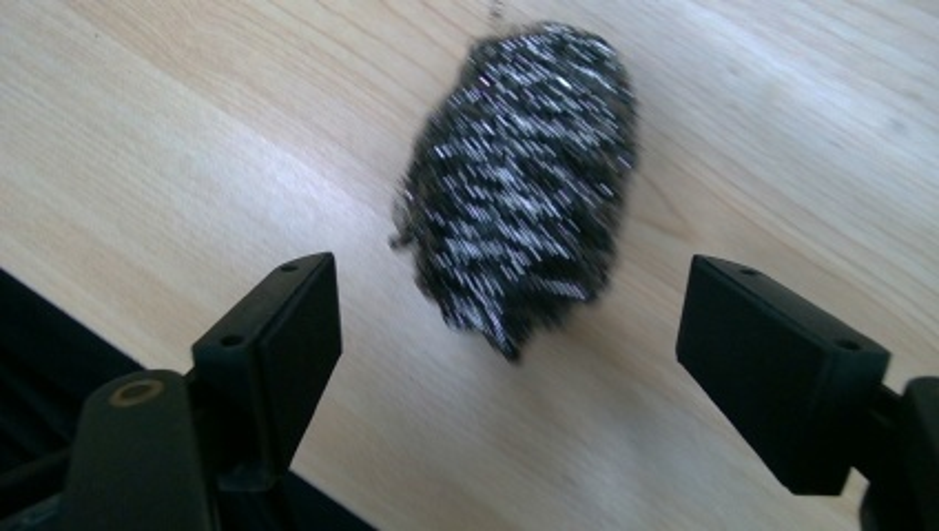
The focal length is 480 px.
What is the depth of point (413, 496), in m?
0.156
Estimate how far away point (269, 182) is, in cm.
14.7
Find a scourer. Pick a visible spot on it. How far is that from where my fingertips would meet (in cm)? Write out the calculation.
Where the fingertips would meet: pixel (506, 302), depth: about 11.2 cm
Scourer: pixel (510, 209), depth: about 8.9 cm
Forward = object depth - fingertip depth = 8.9 - 11.2 = -2.3 cm
Right of the fingertips: about -0.1 cm
Down from the fingertips: about -1.9 cm
Total distance = sqrt(forward^2 + right^2 + down^2) = sqrt((-2.3)^2 + (-0.1)^2 + (-1.9)^2) = 3.0 cm
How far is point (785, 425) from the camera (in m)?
0.073
